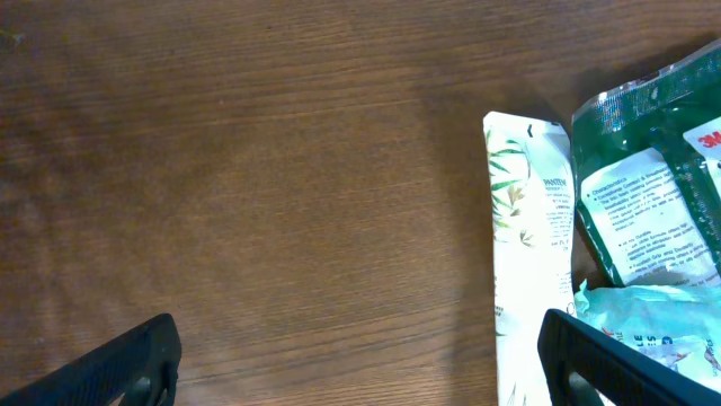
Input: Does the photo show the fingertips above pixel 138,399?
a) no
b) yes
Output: b)
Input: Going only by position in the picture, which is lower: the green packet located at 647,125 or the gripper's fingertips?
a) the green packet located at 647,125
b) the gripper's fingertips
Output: b)
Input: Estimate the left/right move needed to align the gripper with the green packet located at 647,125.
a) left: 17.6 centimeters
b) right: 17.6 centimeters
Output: b)
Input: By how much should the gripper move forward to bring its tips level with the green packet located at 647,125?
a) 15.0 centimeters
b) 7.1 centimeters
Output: a)
